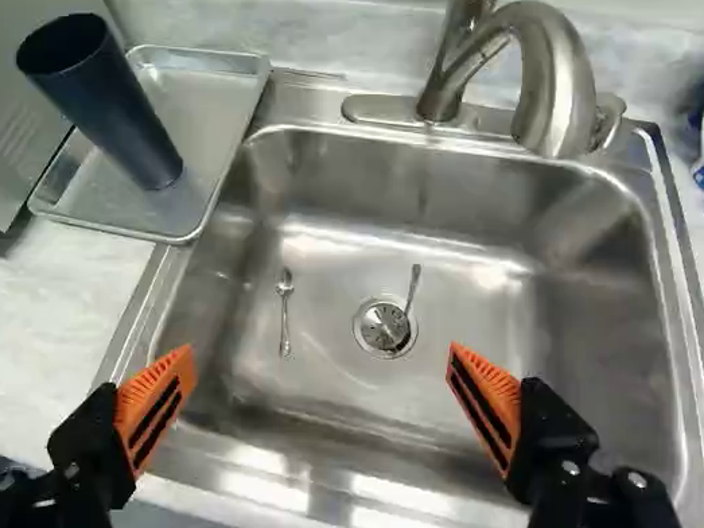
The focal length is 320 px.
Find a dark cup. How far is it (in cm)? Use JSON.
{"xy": [94, 86], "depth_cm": 29.0}
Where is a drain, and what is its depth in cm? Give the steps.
Position in the image: (384, 332)
Endpoints: (358, 309), (409, 349)
Apparent size = sqrt((409 - 358)**2 + (349 - 309)**2) = 65 px
Actual size ~ 10.8 cm
Depth = focal length * actual size / apparent size = 320 * 10.8 / 65 = 53.2 cm
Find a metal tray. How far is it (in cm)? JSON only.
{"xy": [202, 90], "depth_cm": 50.1}
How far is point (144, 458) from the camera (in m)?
0.134
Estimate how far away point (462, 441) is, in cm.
48.0
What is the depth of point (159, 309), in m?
0.379
